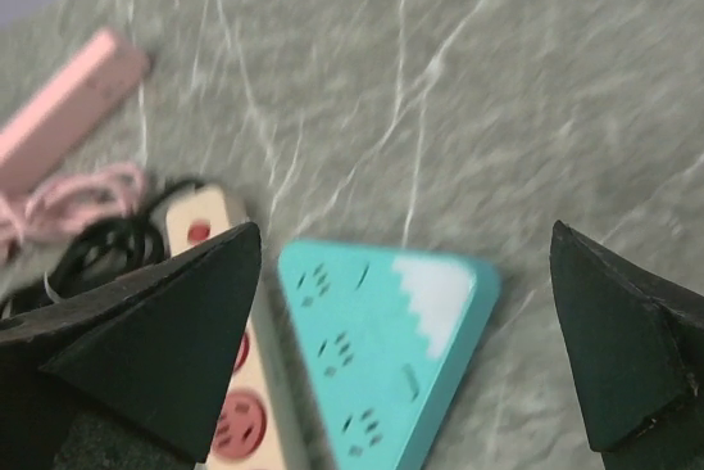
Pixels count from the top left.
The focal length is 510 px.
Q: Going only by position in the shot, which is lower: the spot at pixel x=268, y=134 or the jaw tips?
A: the jaw tips
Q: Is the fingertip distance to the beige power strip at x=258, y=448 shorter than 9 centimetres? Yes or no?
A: no
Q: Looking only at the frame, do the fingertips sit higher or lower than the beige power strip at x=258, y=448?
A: higher
